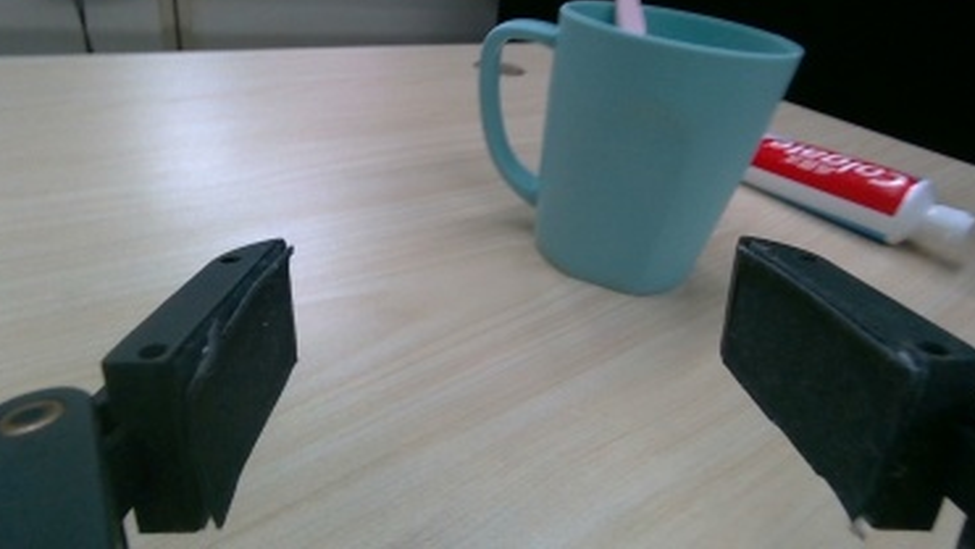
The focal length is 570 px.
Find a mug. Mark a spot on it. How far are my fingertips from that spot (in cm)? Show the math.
Where the fingertips would meet: at (503, 272), depth: about 11.4 cm
Mug: at (642, 143), depth: about 19.8 cm
Ahead = object depth - fingertip depth = 19.8 - 11.4 = 8.4 cm
Right of the fingertips: about 5.6 cm
Down from the fingertips: about -3.9 cm
Total distance = sqrt(ahead^2 + right^2 + down^2) = sqrt(8.4^2 + 5.6^2 + (-3.9)^2) = 10.8 cm
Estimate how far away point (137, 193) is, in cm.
25.2
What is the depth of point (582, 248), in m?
0.23
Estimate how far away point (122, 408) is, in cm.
6.1
